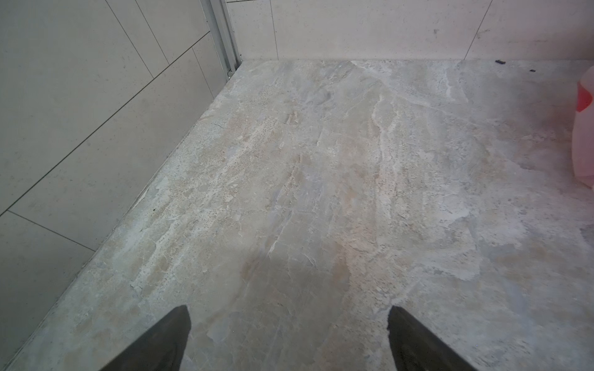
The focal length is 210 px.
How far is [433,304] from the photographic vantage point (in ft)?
0.459

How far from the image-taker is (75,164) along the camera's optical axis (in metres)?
0.211

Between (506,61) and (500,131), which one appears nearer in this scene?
(500,131)

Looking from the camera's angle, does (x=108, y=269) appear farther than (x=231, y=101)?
No

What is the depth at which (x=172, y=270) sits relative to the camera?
17.1 cm

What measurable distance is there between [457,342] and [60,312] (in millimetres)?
294

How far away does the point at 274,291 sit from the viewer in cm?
15.4

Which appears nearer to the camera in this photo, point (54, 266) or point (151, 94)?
point (54, 266)

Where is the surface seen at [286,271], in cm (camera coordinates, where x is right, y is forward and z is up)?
(-0.8, 16.2, -6.4)

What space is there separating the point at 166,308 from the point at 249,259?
70mm

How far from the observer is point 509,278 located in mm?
145

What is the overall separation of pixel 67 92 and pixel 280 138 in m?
0.213

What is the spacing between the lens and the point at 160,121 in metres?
0.295

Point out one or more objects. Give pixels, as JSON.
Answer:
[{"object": "bag", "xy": [586, 128]}]

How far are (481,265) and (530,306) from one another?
30 millimetres

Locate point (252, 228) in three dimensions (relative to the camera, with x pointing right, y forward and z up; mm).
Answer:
(-40, 187, -37)

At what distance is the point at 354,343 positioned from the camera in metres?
0.131

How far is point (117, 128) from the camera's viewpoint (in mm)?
244
